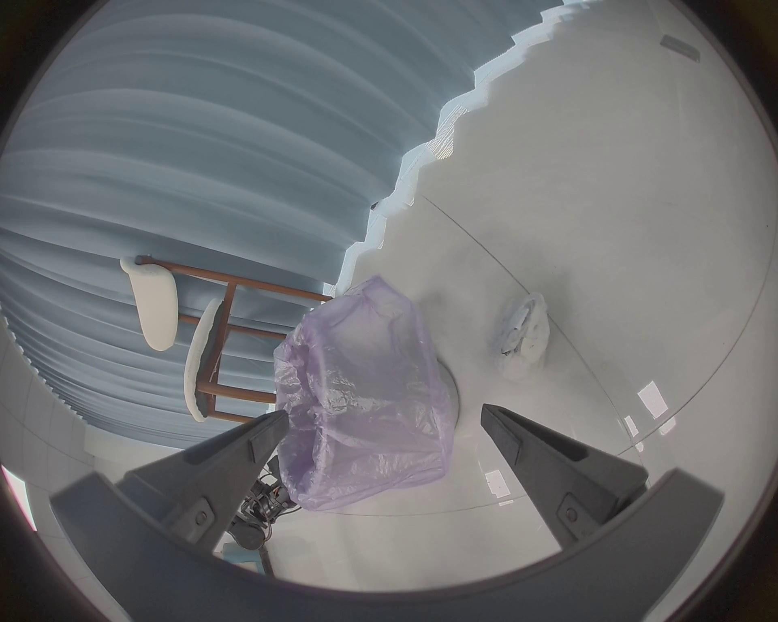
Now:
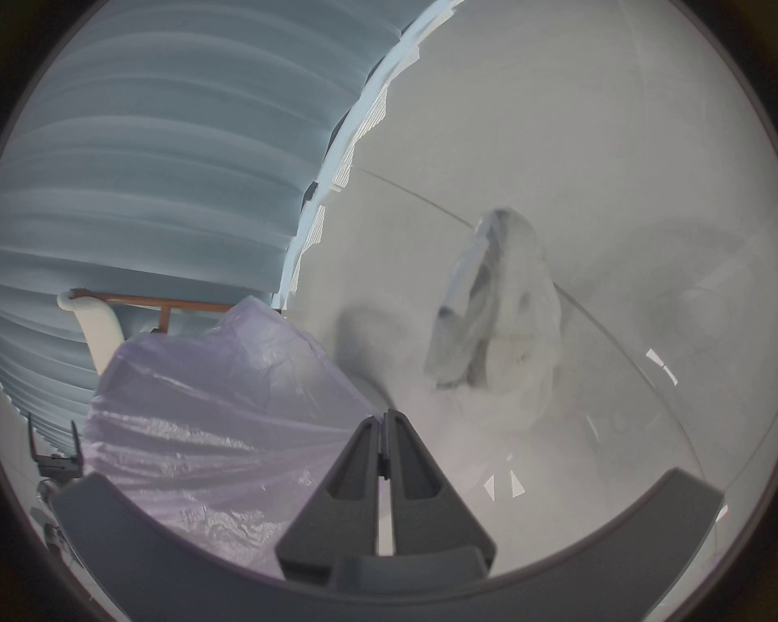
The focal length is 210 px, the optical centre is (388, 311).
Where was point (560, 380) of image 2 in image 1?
[548, 364]
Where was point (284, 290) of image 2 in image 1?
[341, 282]
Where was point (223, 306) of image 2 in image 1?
[284, 288]
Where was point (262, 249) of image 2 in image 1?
[326, 245]
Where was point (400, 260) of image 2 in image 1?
[466, 287]
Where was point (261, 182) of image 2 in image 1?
[338, 190]
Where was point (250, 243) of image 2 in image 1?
[317, 239]
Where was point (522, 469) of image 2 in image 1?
[527, 409]
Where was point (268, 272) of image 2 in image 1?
[329, 265]
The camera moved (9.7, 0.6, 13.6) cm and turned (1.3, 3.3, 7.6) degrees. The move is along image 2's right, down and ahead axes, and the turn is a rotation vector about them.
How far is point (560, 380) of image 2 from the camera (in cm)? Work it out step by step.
Match in image 1: (548, 364)
Lens distortion: too large to triangulate
Depth by eye ~ 10.0 cm
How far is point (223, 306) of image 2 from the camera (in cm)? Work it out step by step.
Match in image 1: (284, 288)
Lens distortion: too large to triangulate
Depth by eye ~ 55.3 cm
